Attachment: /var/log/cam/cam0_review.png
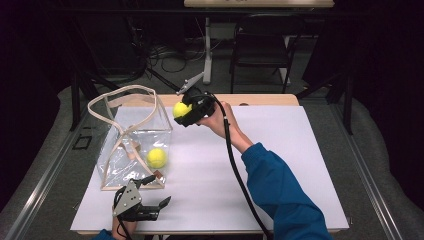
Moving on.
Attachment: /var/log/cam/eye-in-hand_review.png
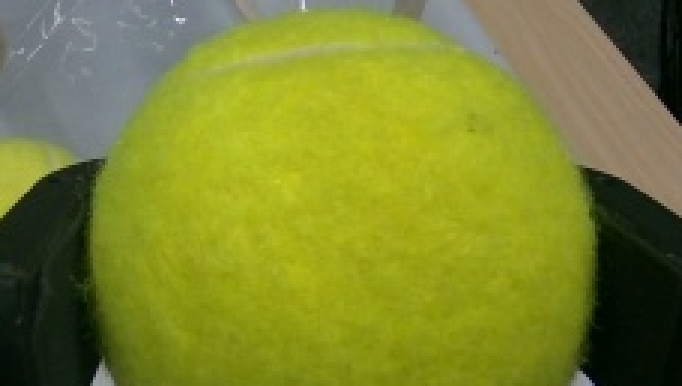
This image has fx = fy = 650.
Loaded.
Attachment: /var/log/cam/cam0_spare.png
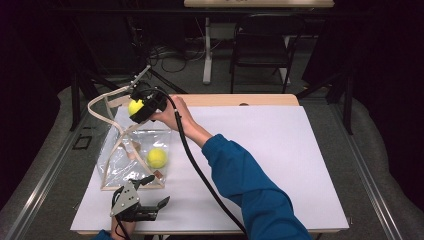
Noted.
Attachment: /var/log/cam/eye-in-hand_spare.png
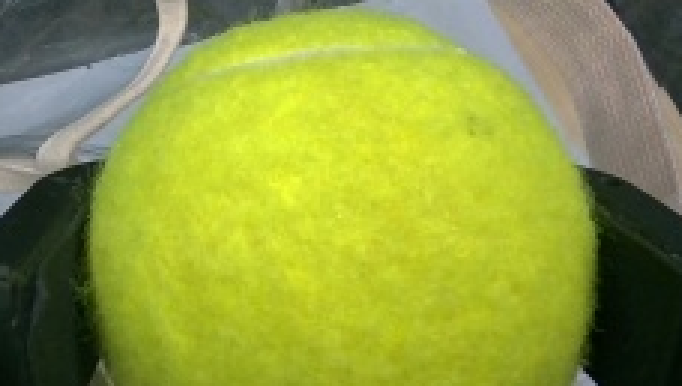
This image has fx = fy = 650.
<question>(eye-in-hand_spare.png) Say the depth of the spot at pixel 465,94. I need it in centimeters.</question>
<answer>Around 7.6 cm</answer>
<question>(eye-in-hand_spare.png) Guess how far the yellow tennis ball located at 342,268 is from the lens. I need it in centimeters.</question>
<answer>Around 6.6 cm</answer>
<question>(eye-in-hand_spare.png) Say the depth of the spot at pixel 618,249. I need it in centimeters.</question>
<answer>Around 8.6 cm</answer>
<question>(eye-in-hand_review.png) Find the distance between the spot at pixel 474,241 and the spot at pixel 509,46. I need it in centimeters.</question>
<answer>Around 37.6 cm</answer>
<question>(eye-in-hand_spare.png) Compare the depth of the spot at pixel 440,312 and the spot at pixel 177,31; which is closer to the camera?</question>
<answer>The spot at pixel 440,312</answer>
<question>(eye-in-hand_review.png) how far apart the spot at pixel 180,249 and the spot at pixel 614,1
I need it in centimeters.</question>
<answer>Around 148.1 cm</answer>
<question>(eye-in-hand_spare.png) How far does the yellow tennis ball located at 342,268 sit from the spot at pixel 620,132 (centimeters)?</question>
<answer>Around 15.8 cm</answer>
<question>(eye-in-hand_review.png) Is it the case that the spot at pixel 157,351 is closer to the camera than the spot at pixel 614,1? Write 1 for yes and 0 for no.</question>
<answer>1</answer>
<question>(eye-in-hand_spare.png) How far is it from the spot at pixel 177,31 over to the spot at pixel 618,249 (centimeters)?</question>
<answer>Around 14.0 cm</answer>
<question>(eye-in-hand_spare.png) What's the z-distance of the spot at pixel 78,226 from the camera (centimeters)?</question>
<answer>Around 8.0 cm</answer>
